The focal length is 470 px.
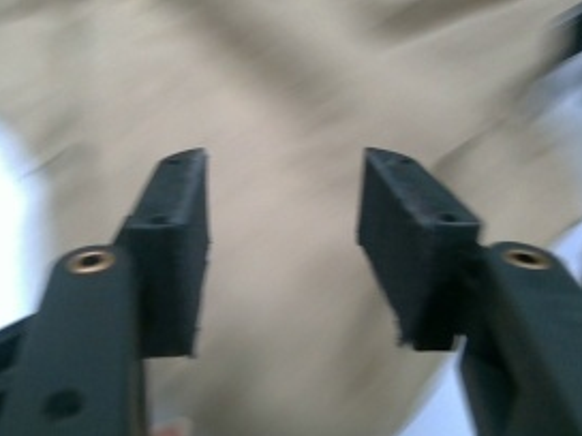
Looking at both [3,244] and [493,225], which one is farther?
[493,225]

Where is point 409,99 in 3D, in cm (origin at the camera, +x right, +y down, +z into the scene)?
(7.4, -7.4, 29.5)

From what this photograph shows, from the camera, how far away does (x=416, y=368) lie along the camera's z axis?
0.579 feet

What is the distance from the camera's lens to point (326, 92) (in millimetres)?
291

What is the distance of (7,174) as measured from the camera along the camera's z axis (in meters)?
0.220

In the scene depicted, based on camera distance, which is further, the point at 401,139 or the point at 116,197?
the point at 401,139

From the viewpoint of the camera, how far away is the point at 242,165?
0.243 m

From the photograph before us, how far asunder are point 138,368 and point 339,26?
0.332m

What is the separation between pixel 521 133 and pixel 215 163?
0.185 metres

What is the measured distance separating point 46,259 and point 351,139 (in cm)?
16.9

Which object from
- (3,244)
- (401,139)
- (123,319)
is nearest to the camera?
(123,319)

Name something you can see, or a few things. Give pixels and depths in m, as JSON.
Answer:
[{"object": "blurred tan cloth", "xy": [279, 80], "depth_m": 0.299}]

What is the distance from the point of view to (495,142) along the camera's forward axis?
27.9cm

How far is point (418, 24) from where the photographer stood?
36.6cm

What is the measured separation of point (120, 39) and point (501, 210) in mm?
268

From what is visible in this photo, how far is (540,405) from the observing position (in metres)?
0.056

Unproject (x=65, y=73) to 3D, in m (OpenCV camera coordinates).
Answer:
(-0.143, -0.091, 0.284)

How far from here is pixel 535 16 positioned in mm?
390
